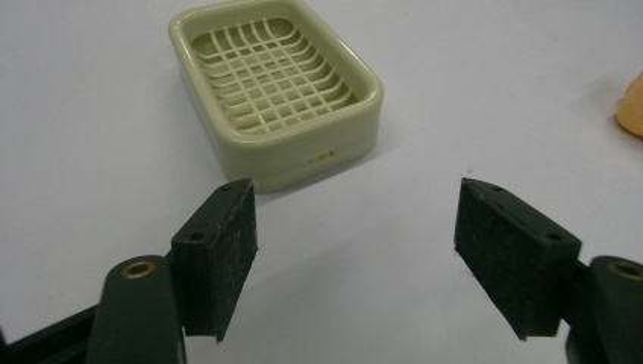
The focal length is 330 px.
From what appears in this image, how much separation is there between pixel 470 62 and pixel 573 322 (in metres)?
0.21

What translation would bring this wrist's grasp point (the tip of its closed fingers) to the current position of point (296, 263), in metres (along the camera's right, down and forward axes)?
(-0.020, 0.027, 0.028)

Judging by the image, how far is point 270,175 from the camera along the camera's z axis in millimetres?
152

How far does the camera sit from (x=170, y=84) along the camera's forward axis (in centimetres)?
20.6

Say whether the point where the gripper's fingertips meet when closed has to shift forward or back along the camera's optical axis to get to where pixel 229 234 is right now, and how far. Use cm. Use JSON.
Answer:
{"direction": "back", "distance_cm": 3.6}

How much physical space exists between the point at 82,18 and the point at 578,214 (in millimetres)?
347

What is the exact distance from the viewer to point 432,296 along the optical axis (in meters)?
0.14

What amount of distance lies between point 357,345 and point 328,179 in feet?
0.25

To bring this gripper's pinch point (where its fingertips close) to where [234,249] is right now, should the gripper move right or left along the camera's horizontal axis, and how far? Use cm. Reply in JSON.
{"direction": "left", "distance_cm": 3.1}

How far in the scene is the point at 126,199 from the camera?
15.6 cm

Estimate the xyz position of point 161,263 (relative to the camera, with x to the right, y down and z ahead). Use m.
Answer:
(-0.033, 0.017, 0.067)

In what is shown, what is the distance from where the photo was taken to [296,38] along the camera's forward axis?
0.21m

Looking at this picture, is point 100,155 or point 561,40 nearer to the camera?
point 100,155

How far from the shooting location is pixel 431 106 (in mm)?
203

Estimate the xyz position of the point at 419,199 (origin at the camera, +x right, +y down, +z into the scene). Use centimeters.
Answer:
(4.8, 0.8, 16.3)

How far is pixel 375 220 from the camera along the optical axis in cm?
15.5

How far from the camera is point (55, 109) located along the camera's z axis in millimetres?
189

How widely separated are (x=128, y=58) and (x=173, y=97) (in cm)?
5.6

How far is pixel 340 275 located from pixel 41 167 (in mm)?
158

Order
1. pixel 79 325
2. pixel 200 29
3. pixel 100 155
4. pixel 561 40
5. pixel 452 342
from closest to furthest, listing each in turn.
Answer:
pixel 79 325 → pixel 452 342 → pixel 100 155 → pixel 200 29 → pixel 561 40

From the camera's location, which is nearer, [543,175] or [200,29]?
[543,175]

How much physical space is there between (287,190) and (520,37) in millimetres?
228

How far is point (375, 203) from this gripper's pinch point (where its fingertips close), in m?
0.05

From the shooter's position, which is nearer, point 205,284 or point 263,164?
point 205,284

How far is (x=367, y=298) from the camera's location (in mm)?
134

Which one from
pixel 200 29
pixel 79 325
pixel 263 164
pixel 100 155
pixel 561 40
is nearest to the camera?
pixel 79 325

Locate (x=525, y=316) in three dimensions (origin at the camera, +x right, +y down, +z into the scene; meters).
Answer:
(0.044, 0.029, 0.071)
